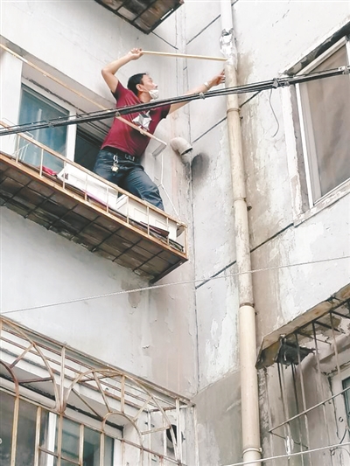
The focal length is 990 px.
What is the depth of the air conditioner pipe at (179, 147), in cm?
938.3
